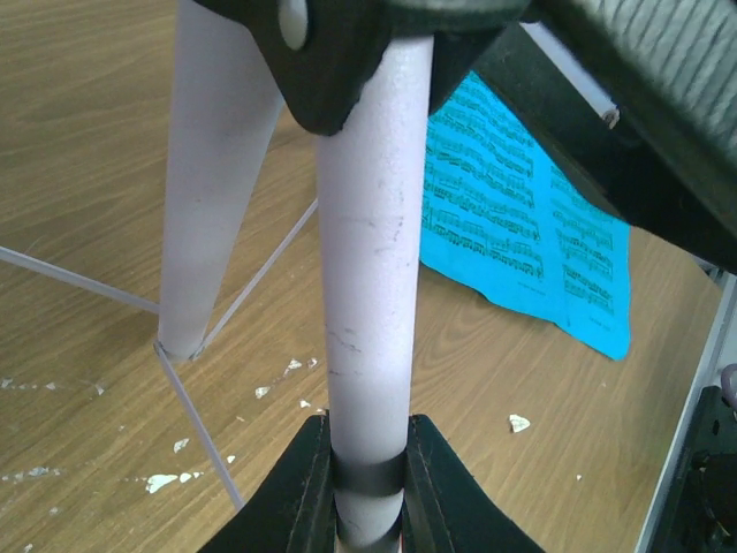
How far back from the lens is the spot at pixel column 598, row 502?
That's 13 in.
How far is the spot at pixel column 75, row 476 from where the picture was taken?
That's 8 in.
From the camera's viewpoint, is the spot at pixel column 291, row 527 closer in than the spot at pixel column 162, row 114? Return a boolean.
True
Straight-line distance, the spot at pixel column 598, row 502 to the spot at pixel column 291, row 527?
It comes to 13 in.
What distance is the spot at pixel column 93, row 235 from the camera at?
I'd estimate 10 in.
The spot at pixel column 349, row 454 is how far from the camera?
Somewhere near 3 in.
